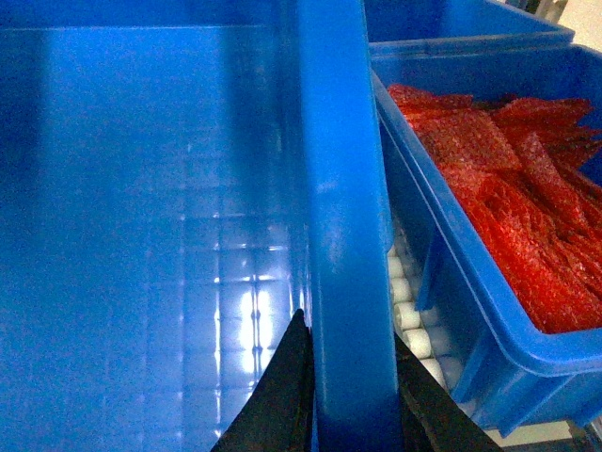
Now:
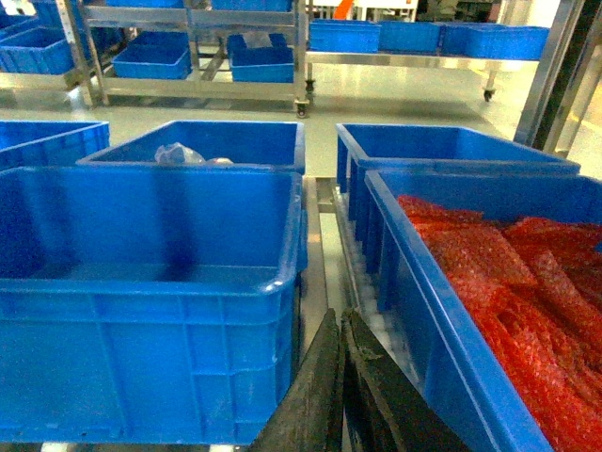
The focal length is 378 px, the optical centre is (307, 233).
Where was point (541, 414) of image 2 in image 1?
[519, 285]
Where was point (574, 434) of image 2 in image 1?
[543, 299]
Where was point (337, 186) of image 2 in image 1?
hidden
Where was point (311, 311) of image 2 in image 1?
hidden
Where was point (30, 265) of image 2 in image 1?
hidden
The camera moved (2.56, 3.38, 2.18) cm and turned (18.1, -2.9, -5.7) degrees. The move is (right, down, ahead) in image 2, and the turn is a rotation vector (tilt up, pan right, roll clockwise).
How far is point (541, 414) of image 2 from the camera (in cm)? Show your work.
In image 1: (519, 285)
Lens distortion: small
With the camera's turn undone = (519, 285) rotated by (-18.1, 2.9, 5.7) degrees = (558, 447)
Shift in y = 447 - 414 = 33 px
Pixels from centre = 447 - 233 = 214 px
Depth = (focal length · move down - pixels from centre · move ahead) / shift = (378 · 3.38 - 214 · 2.18) / 33 = (1277.64 - 466.52) / 33 = 811.12 / 33 = 24.6 cm
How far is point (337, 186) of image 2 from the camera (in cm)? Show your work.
In image 1: hidden, so can't triangulate
Depth by eye ≈ 105.7 cm
